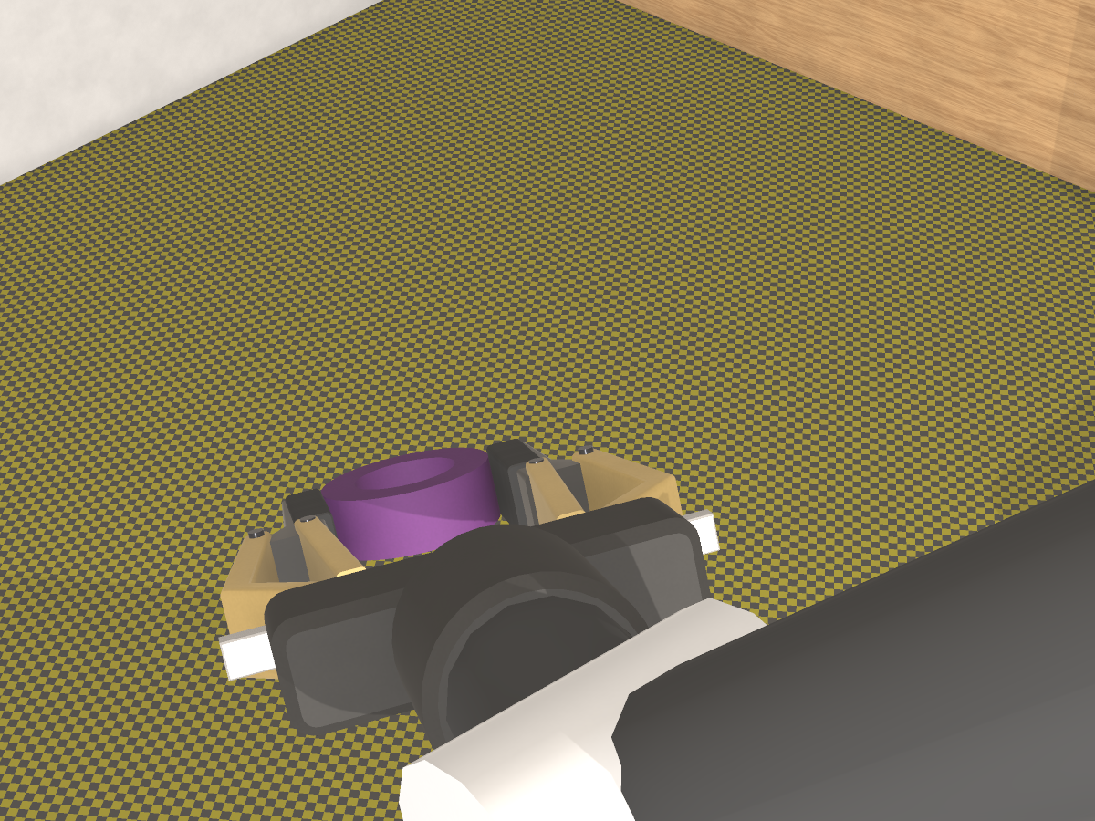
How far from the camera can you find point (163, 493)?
2380mm

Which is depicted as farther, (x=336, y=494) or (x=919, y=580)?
(x=336, y=494)

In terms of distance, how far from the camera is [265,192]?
2.931 meters

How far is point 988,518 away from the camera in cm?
230.9

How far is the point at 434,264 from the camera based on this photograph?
2768 millimetres

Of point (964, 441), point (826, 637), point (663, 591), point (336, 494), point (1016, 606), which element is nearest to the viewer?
point (1016, 606)

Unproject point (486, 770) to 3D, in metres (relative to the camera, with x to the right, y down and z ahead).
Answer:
(-0.010, 0.057, 0.290)

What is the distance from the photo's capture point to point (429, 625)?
1.276ft

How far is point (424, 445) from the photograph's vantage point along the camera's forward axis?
244.3 centimetres

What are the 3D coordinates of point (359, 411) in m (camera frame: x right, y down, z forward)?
(-0.258, 0.002, 2.501)

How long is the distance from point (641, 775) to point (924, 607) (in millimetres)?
59

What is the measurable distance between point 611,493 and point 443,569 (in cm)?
11.5

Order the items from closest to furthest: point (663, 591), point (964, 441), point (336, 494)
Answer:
point (663, 591), point (336, 494), point (964, 441)

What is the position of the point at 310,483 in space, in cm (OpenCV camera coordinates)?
(-31.0, 9.6, 238.9)

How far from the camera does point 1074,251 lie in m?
2.756

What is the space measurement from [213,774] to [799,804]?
1.836 metres

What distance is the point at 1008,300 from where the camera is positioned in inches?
104.87

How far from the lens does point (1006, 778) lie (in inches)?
9.57

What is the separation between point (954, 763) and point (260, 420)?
2.290 meters

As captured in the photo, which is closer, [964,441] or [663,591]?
[663,591]

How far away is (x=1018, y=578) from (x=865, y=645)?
0.027 metres

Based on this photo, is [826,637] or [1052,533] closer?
[1052,533]
